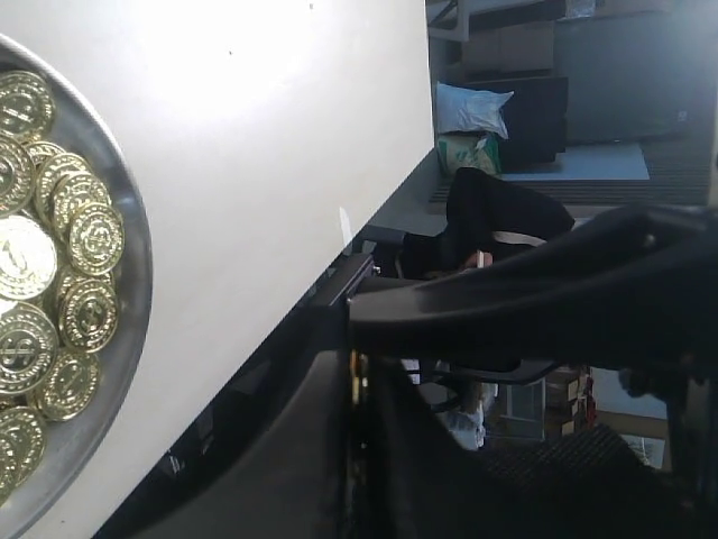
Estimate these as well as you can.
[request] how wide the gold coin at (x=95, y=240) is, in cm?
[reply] 2.7 centimeters.
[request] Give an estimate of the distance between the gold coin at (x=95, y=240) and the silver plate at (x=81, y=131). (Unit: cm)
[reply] 4.9 centimeters.
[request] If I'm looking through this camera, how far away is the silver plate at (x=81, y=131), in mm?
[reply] 245 millimeters.
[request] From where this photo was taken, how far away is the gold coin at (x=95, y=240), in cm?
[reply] 25.4 centimeters.
